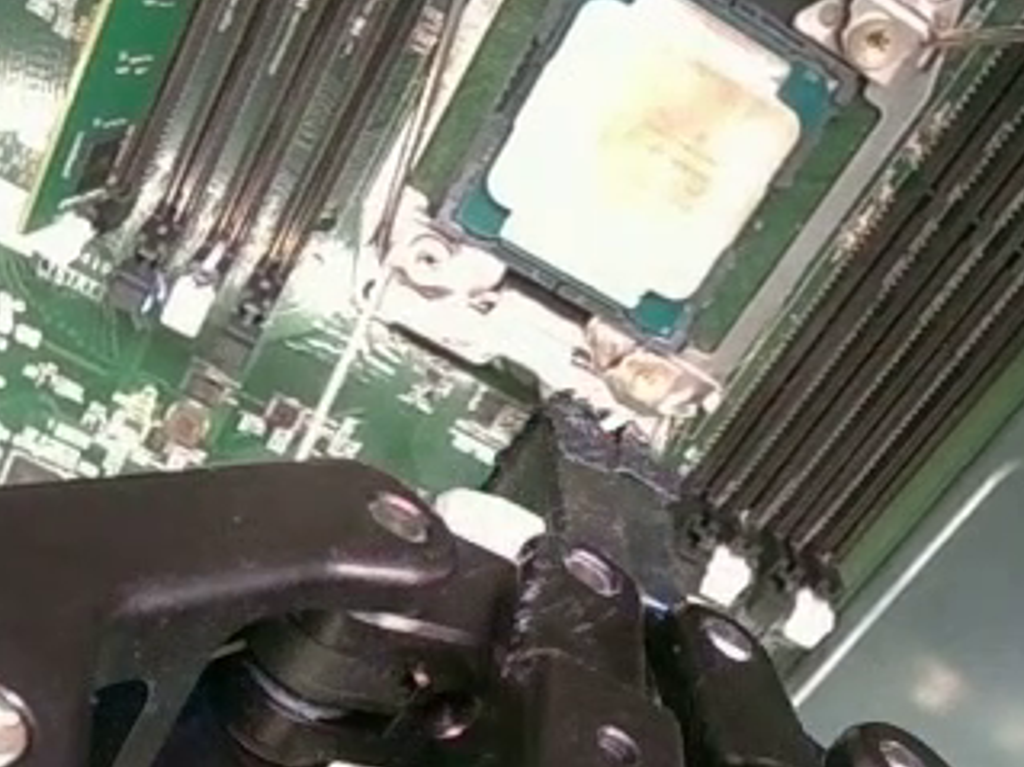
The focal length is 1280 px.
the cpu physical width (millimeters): 44
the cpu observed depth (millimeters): 214
